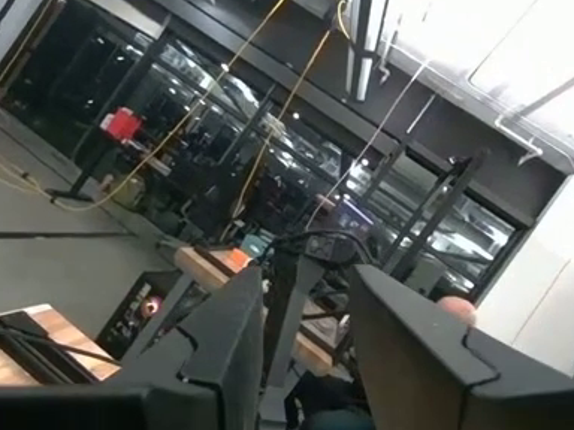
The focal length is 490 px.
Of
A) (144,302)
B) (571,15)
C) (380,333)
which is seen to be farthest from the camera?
(571,15)

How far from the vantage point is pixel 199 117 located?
4.884 metres

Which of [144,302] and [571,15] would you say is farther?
[571,15]

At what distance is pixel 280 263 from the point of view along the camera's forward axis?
2.330 feet

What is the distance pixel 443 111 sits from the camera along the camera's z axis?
188.02 inches

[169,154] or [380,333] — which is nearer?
[380,333]

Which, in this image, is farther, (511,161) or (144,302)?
(511,161)

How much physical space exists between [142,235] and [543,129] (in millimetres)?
3940

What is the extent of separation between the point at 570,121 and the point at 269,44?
9.344 feet

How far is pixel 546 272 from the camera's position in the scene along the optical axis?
14.003ft

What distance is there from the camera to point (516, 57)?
3.624 meters

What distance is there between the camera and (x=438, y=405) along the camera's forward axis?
66 mm

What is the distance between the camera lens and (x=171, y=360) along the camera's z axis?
0.064 meters

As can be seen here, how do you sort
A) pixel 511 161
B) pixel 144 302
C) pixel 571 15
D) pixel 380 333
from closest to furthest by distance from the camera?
pixel 380 333, pixel 144 302, pixel 571 15, pixel 511 161

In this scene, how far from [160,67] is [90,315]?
297.1 cm

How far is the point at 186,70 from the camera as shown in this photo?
494.2cm

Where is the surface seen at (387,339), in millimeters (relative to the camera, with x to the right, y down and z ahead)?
(17, 21, 83)

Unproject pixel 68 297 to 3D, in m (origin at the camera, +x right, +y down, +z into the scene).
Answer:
(-1.357, 0.513, 2.945)

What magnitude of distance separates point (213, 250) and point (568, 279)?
132.33 inches

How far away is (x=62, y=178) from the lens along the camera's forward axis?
4.965 metres

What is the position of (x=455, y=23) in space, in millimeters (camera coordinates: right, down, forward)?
(1262, -1447, 3640)

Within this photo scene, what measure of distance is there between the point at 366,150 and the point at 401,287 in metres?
4.798

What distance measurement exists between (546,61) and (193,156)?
3.158 meters
